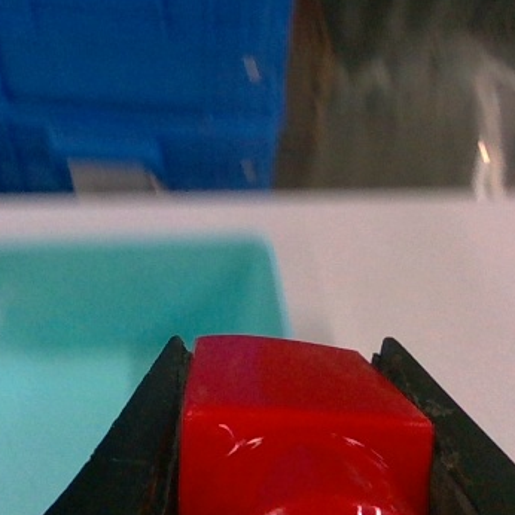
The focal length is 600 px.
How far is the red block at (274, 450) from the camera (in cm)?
7.4
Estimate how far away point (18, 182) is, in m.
0.60
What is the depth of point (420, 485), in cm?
7.2
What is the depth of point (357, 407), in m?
0.08
